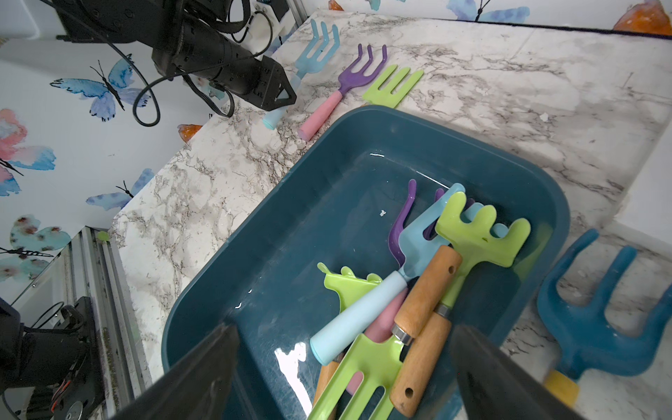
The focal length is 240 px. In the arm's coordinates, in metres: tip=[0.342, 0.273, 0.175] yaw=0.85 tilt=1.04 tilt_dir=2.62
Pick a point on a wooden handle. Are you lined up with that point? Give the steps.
Wooden handle: pixel (423, 355)
Going straight down, the gripper lands at: (388, 352)
Gap right in the picture ≈ 0.029 m
Gap up in the picture ≈ -0.003 m
Picture right, in the arm's axes = (cos(yaw), sin(yaw)) = (cos(0.85), sin(0.85)) = (0.660, 0.751)
Picture up, in the arm's axes = (-sin(yaw), cos(yaw)) = (-0.751, 0.660)
Move = gap right × picture right + gap up × picture up = 0.029 × (0.660, 0.751) + (-0.003) × (-0.751, 0.660) = (0.021, 0.020) m
Target = tip + move = (0.342, 0.273) + (0.021, 0.020) = (0.363, 0.293) m
Length of the move = √(0.021² + 0.020²) = 0.029 m
Lined up (within 0.02 m)? 0.029 ≥ 0.02, so no
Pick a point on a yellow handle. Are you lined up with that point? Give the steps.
Yellow handle: pixel (558, 384)
Going straight down, the gripper lands at: (388, 352)
Gap right in the picture ≈ 0.120 m
Gap up in the picture ≈ -0.020 m
Picture right, in the arm's axes = (cos(yaw), sin(yaw)) = (cos(0.85), sin(0.85)) = (0.660, 0.751)
Picture up, in the arm's axes = (-sin(yaw), cos(yaw)) = (-0.751, 0.660)
Move = gap right × picture right + gap up × picture up = 0.120 × (0.660, 0.751) + (-0.020) × (-0.751, 0.660) = (0.094, 0.077) m
Target = tip + move = (0.342, 0.273) + (0.094, 0.077) = (0.436, 0.350) m
Length of the move = √(0.094² + 0.077²) = 0.122 m
Lined up (within 0.02 m)? 0.122 ≥ 0.02, so no
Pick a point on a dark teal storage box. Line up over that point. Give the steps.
Dark teal storage box: pixel (257, 287)
Going straight down, the gripper lands at: (388, 352)
Gap right in the picture ≈ -0.166 m
Gap up in the picture ≈ 0.068 m
Picture right, in the arm's axes = (cos(yaw), sin(yaw)) = (cos(0.85), sin(0.85)) = (0.660, 0.751)
Picture up, in the arm's axes = (-sin(yaw), cos(yaw)) = (-0.751, 0.660)
Move = gap right × picture right + gap up × picture up = -0.166 × (0.660, 0.751) + 0.068 × (-0.751, 0.660) = (-0.161, -0.080) m
Target = tip + move = (0.342, 0.273) + (-0.161, -0.080) = (0.181, 0.193) m
Length of the move = √((-0.161)² + (-0.080)²) = 0.180 m
Lined up already (within 0.02 m)? 0.180 ≥ 0.02, so no
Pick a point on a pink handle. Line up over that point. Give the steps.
Pink handle: pixel (316, 120)
Going straight down, the gripper lands at: (388, 352)
Gap right in the picture ≈ -0.090 m
Gap up in the picture ≈ 0.319 m
Picture right, in the arm's axes = (cos(yaw), sin(yaw)) = (cos(0.85), sin(0.85)) = (0.660, 0.751)
Picture up, in the arm's axes = (-sin(yaw), cos(yaw)) = (-0.751, 0.660)
Move = gap right × picture right + gap up × picture up = -0.090 × (0.660, 0.751) + 0.319 × (-0.751, 0.660) = (-0.299, 0.143) m
Target = tip + move = (0.342, 0.273) + (-0.299, 0.143) = (0.043, 0.416) m
Length of the move = √((-0.299)² + 0.143²) = 0.331 m
Lined up already (within 0.02 m)? 0.331 ≥ 0.02, so no
